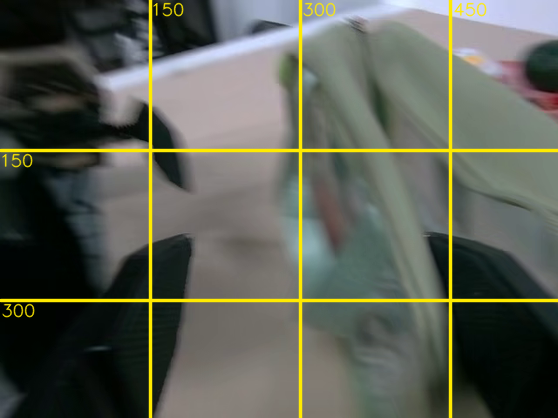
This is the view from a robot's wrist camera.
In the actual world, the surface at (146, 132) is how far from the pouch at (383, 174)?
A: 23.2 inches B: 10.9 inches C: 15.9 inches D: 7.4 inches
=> D
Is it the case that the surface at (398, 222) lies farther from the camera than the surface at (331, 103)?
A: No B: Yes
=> A
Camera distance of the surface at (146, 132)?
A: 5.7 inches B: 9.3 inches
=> B
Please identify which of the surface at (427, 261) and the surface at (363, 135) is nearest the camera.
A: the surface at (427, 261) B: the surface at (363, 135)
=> A
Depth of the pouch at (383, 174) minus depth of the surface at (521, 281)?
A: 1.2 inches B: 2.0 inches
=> A
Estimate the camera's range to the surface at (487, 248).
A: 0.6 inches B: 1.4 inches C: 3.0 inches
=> C
